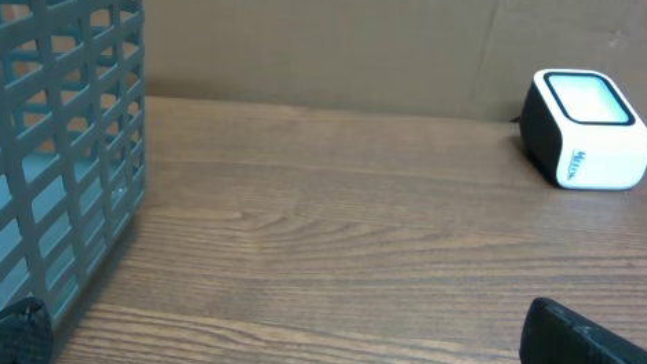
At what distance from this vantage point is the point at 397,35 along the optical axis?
57.8cm

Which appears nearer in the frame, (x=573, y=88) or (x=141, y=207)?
(x=141, y=207)

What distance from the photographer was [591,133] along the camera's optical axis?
0.462 meters

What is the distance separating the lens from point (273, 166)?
480 mm

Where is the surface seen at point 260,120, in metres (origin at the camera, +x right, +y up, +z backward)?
(-0.084, 0.080, -0.577)

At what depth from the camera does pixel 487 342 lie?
1.017ft

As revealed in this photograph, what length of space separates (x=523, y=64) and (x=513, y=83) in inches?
1.04

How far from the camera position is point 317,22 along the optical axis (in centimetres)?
57.5

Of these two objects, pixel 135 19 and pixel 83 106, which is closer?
pixel 83 106

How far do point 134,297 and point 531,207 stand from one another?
1.202 feet

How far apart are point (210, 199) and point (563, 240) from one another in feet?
1.039

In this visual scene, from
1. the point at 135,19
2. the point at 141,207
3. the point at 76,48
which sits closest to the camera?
the point at 76,48

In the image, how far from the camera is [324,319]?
1.026 ft

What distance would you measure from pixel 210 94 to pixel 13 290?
48.2cm

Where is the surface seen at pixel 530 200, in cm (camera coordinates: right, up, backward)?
(20.1, -1.8, -46.0)

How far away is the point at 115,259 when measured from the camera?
340 millimetres

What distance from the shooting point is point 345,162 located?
50.1 centimetres

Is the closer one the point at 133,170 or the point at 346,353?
the point at 346,353

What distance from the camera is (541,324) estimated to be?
0.088m

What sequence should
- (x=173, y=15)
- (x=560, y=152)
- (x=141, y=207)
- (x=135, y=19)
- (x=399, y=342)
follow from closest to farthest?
(x=135, y=19), (x=399, y=342), (x=141, y=207), (x=560, y=152), (x=173, y=15)

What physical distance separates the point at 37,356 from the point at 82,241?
19.3 centimetres

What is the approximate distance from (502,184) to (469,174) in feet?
0.110

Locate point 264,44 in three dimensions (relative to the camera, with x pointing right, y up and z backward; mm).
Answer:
(-81, 186, -595)
